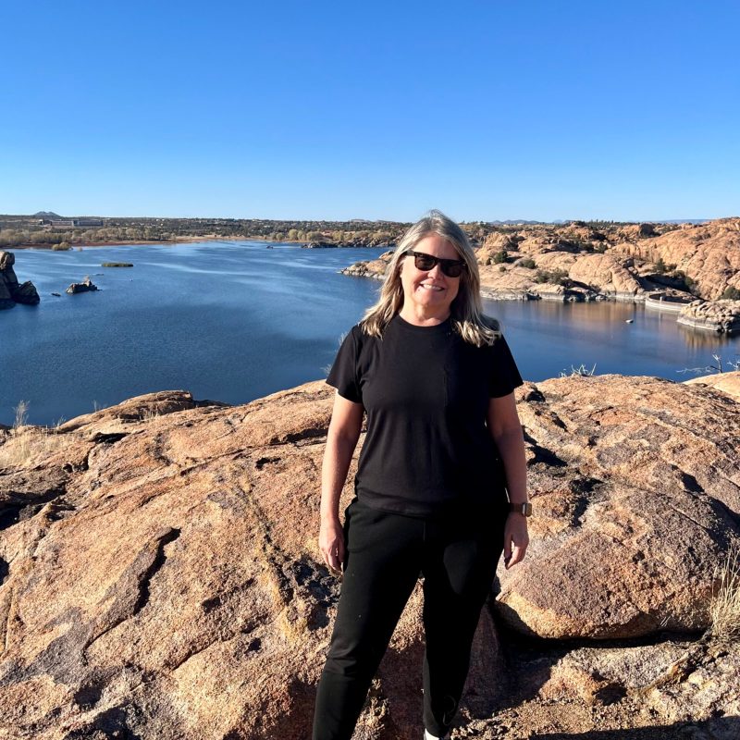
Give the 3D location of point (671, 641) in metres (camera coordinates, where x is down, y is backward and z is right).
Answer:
(1.17, -2.71, 1.30)

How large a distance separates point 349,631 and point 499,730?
2.82 feet

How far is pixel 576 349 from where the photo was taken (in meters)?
31.0

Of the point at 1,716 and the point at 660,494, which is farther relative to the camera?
the point at 660,494

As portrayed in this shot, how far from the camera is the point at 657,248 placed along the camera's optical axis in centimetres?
5394

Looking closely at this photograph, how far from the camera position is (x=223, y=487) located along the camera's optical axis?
3367 mm

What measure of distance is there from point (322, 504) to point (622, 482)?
192 cm

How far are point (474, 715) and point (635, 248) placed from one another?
2360 inches

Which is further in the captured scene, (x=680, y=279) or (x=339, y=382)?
(x=680, y=279)

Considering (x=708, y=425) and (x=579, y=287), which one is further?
(x=579, y=287)

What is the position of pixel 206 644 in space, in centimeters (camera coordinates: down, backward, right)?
(110, -251, -65)

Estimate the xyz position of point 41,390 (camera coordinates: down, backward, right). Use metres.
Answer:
(0.68, -20.44, -10.74)

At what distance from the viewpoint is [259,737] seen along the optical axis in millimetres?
2266

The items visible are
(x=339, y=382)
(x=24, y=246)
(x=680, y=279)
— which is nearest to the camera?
(x=339, y=382)

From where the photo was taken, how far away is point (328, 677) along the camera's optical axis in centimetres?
204

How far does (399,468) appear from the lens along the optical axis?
1.98 metres

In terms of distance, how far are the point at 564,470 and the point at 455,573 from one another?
165cm

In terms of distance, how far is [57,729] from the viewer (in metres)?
2.24

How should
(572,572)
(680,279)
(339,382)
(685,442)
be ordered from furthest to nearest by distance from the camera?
1. (680,279)
2. (685,442)
3. (572,572)
4. (339,382)

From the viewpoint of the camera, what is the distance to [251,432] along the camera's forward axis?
4207mm

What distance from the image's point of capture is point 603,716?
243 cm

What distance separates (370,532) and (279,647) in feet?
2.74

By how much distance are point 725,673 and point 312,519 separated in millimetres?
1867
